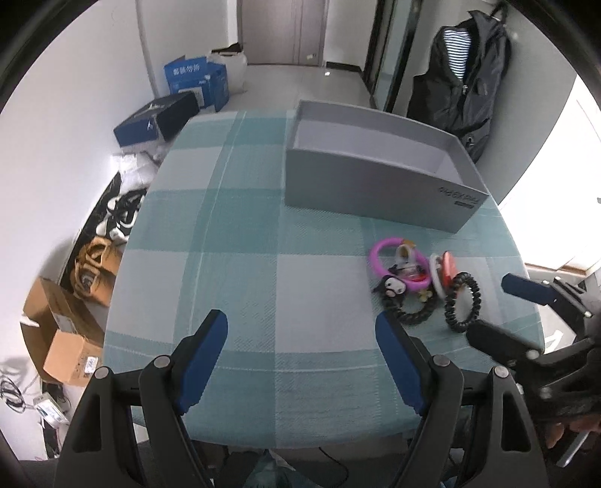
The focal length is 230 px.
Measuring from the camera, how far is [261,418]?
0.120 metres

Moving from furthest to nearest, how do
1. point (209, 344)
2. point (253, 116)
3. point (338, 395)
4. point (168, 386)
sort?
1. point (253, 116)
2. point (338, 395)
3. point (209, 344)
4. point (168, 386)

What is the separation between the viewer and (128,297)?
0.491ft

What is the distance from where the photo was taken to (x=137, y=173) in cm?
71.6

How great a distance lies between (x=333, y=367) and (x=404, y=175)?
0.480 ft

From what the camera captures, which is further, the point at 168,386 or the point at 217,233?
the point at 217,233

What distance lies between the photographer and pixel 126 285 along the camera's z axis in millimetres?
154

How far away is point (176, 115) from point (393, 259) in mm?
992

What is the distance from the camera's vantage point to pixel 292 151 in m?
0.151

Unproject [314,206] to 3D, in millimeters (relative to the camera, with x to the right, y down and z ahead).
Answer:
(13, -43, 200)

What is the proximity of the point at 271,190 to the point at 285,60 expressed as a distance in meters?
2.417

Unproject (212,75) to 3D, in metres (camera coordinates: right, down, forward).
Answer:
(-0.466, -0.959, 0.886)

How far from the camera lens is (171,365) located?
0.219 ft

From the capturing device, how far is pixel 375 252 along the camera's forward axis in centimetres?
17.2

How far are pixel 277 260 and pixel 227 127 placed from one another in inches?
8.40

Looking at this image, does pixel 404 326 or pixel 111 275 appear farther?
pixel 111 275

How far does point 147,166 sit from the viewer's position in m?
0.742

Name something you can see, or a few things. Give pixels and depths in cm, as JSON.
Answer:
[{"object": "blue carton", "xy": [186, 73], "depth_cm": 82.9}]
